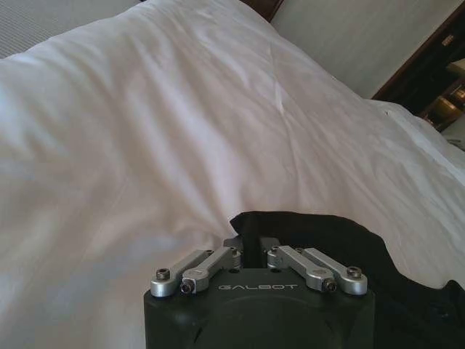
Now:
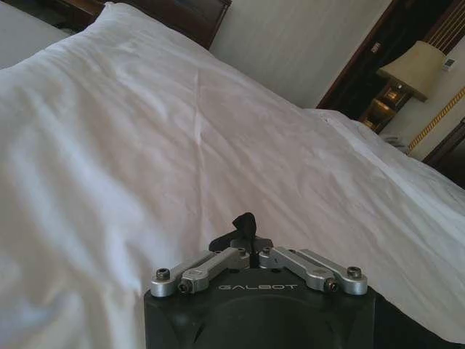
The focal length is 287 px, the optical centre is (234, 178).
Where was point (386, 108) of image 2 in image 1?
[452, 107]
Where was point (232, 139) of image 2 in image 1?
[308, 114]
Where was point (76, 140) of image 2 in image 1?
[178, 90]
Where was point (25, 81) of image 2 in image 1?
[129, 30]
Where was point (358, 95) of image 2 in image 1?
[418, 91]
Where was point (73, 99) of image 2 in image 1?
[169, 52]
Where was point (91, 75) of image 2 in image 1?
[178, 34]
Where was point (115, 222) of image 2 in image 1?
[222, 171]
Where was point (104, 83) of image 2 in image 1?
[190, 43]
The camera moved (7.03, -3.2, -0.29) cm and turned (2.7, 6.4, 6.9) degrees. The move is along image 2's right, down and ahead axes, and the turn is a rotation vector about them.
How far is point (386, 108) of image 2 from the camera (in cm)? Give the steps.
In image 1: (452, 107)
Lens distortion: small
Without the rotation = (452, 107) rotated by (-2.7, -6.4, -6.9) degrees = (395, 104)
Shift in x = 395 - 386 = 9 px, too small to triangulate
Estimated depth ≈ 226.0 cm
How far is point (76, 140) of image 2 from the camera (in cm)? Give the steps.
In image 1: (178, 90)
Lens distortion: small
Without the rotation = (178, 90) rotated by (-2.7, -6.4, -6.9) degrees = (135, 112)
Shift in x = 135 - 76 = 59 px
Pixels from centre = 135 - 234 = -99 px
Depth = (focal length * move right - pixels from centre * move ahead) / shift = (287 * 7.03 - (-99) * (-0.29)) / 59 = (2017.61 - 28.71) / 59 = 1988.9 / 59 = 33.7 cm
